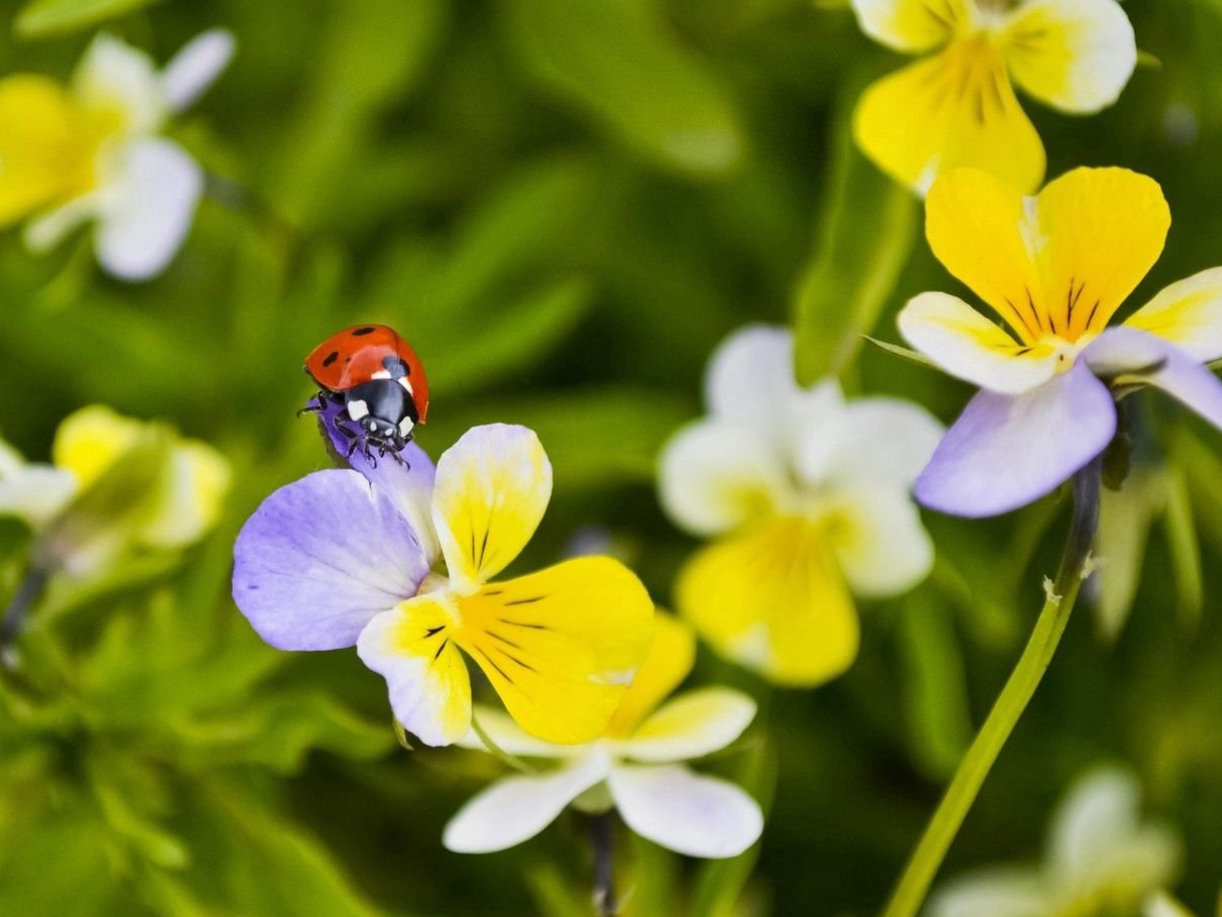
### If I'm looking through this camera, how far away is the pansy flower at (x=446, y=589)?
approximately 10.3 centimeters

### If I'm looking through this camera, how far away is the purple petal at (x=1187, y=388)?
approximately 9.3 centimeters

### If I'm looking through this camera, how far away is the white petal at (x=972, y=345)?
approximately 10.1 centimeters

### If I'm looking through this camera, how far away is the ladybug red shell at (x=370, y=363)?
approximately 10.1 centimeters

